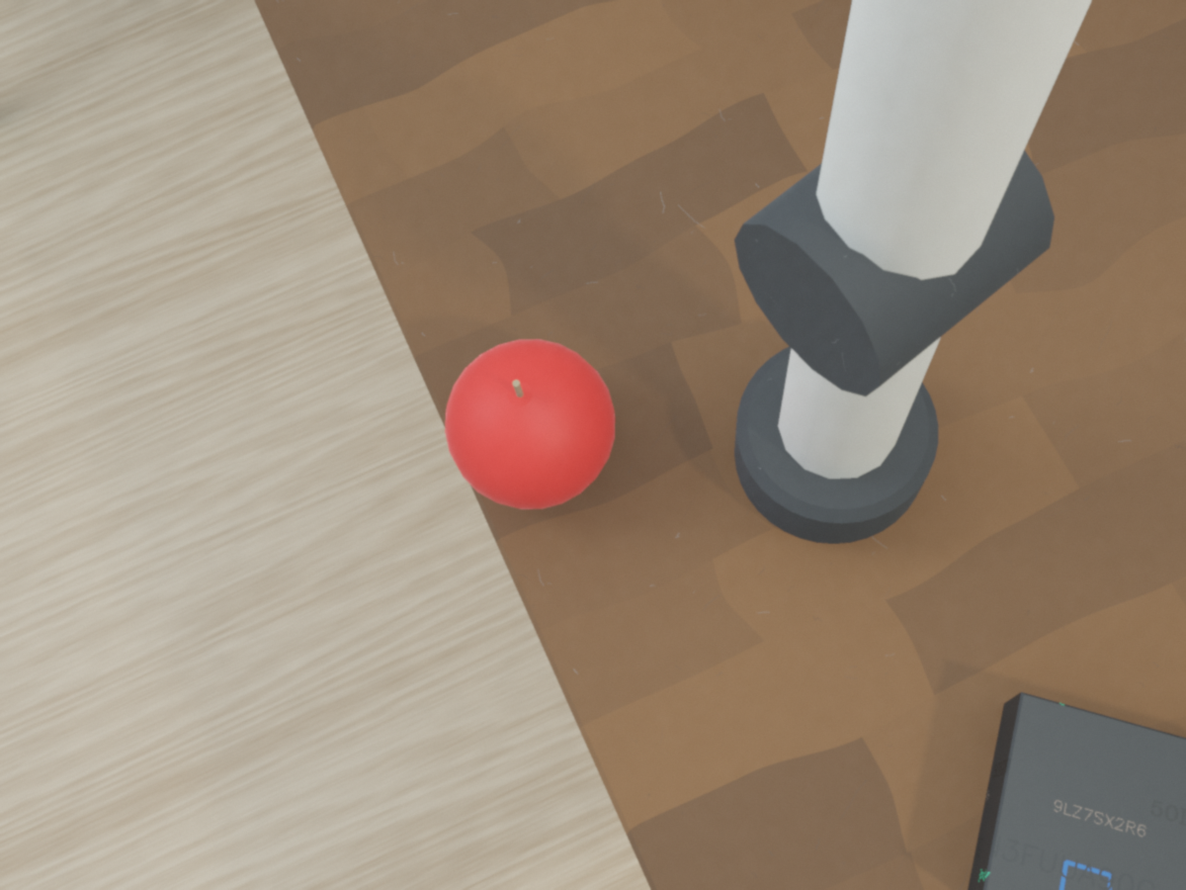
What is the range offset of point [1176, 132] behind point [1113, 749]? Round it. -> 0.11m
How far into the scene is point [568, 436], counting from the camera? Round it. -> 0.44m
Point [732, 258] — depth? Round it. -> 0.52m
